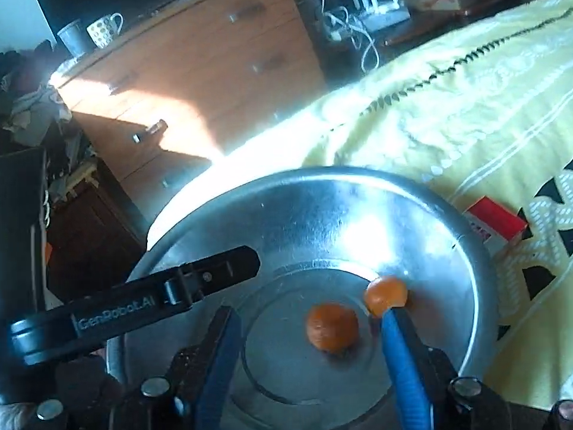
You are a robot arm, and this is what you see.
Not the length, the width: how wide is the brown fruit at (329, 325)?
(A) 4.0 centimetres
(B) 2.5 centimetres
A
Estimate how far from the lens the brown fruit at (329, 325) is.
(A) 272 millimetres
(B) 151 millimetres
A
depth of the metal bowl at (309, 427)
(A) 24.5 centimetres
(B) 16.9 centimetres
A
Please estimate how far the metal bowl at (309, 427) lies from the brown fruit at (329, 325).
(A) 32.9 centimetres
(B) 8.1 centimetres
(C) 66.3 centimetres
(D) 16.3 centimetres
B
